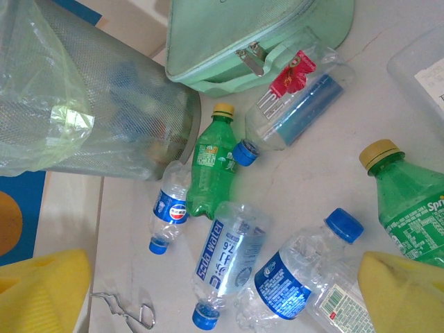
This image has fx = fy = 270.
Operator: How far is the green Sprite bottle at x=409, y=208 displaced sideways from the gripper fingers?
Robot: 130 millimetres right
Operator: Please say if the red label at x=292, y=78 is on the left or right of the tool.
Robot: Right
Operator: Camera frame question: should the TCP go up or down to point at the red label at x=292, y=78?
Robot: Up
